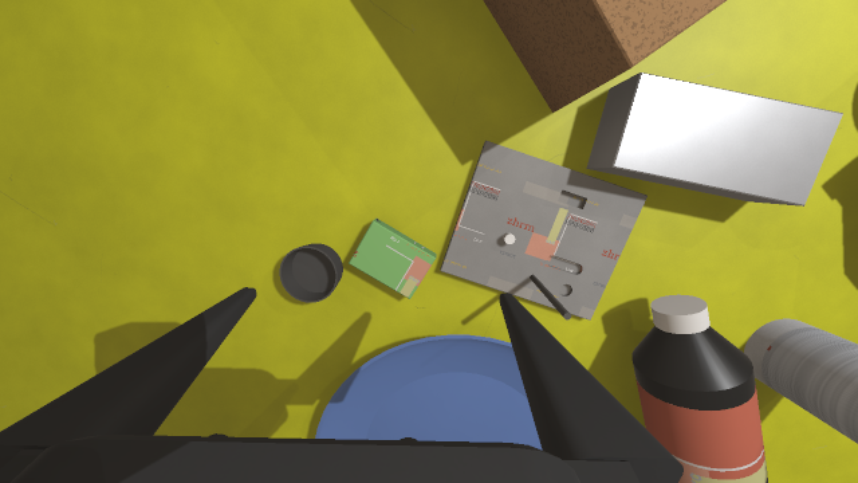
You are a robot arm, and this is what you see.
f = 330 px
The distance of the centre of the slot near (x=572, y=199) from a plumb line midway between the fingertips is 12.1 cm.
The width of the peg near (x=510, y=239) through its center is 0.7 cm.
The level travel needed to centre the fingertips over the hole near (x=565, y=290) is 12.2 cm.
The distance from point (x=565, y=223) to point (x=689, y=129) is 8.7 cm.
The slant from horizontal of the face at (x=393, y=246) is 0°.
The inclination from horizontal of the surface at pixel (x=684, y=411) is 41°.
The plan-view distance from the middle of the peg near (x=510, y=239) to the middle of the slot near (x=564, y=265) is 4.6 cm.
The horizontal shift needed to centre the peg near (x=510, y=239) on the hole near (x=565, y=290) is 5.9 cm.
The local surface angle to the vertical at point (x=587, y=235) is 90°.
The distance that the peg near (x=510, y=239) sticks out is 0.7 cm.
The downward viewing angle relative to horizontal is 79°.
